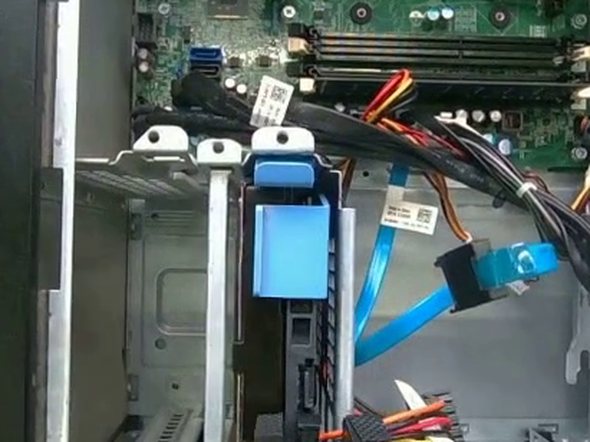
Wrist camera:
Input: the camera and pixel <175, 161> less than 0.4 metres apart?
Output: Yes.
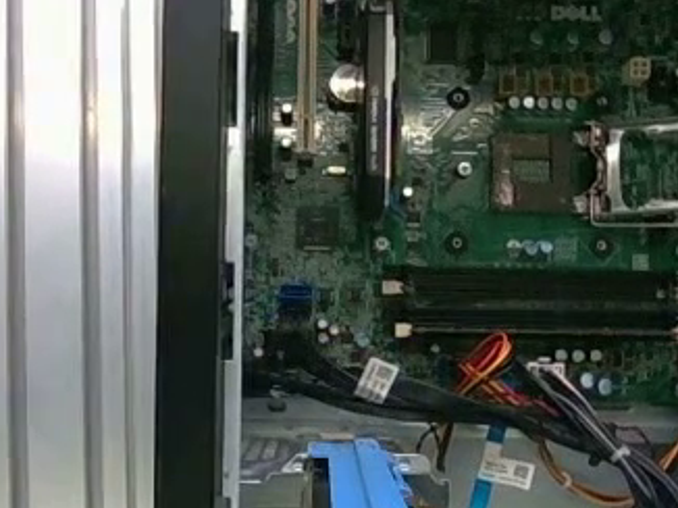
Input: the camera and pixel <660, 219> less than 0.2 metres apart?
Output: No.
